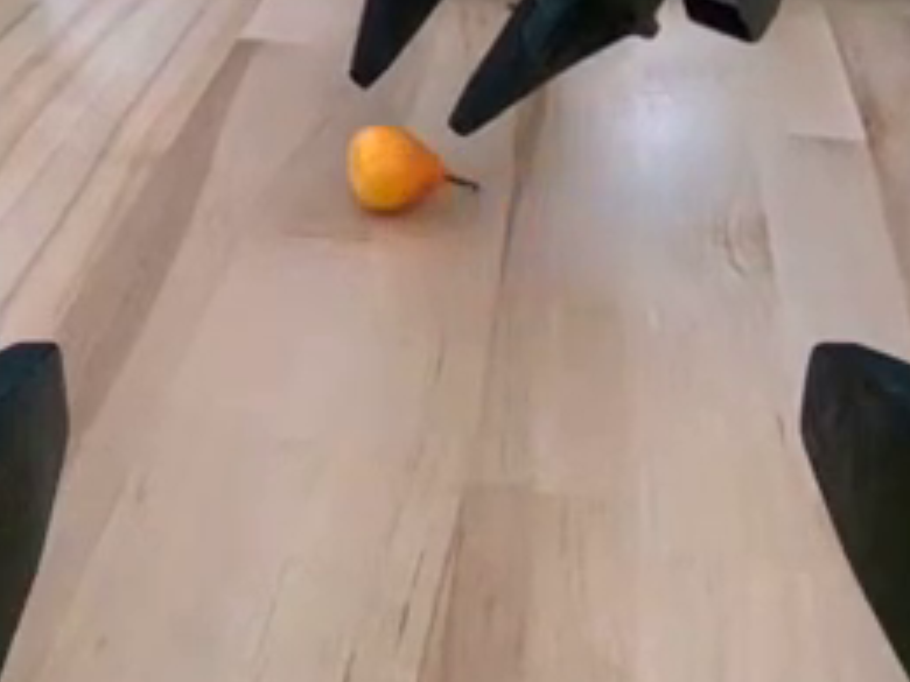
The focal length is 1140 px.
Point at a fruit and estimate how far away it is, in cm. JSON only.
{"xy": [397, 169], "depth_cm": 41.2}
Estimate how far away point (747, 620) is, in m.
0.28
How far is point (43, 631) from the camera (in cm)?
27.9
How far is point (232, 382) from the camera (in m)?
0.35
